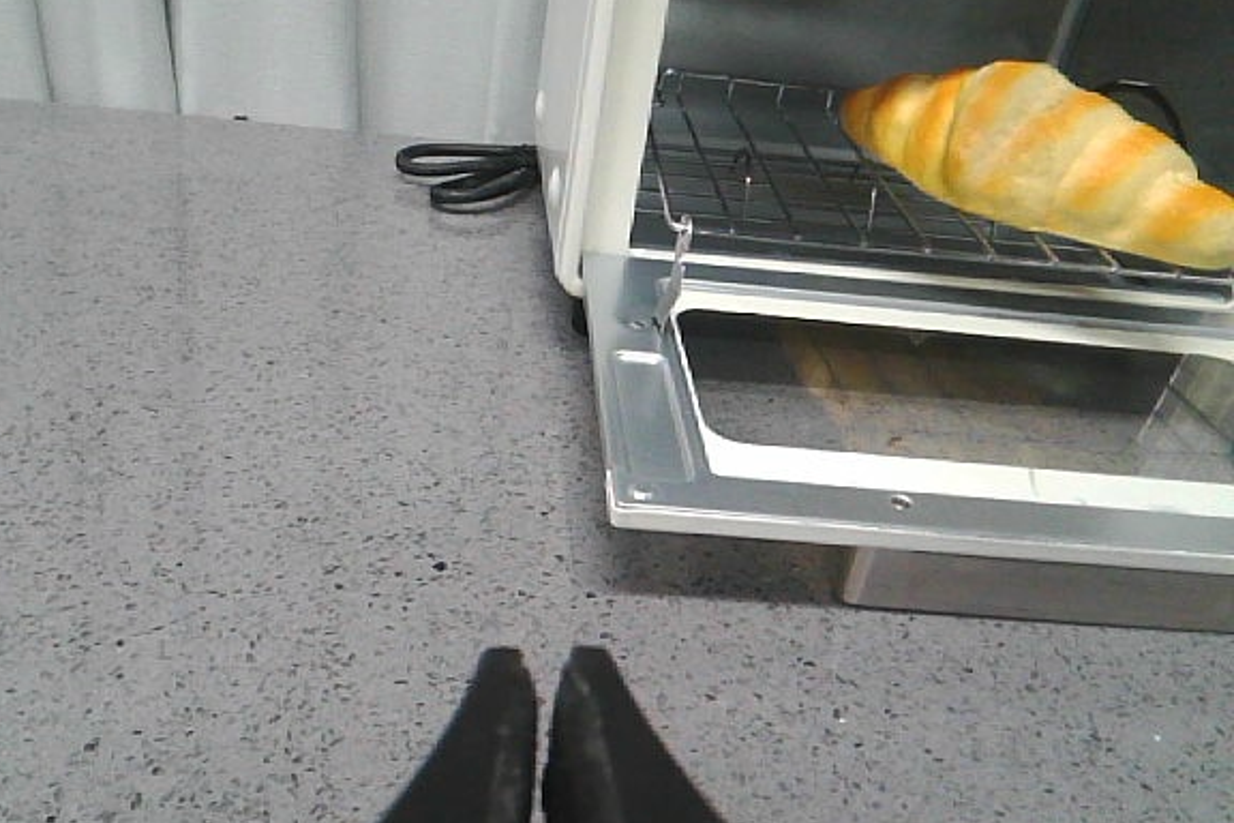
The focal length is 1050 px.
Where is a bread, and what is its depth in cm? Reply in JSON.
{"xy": [1003, 140], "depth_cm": 37.7}
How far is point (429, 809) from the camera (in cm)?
8.0
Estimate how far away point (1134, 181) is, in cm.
36.1
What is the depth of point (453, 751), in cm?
8.8
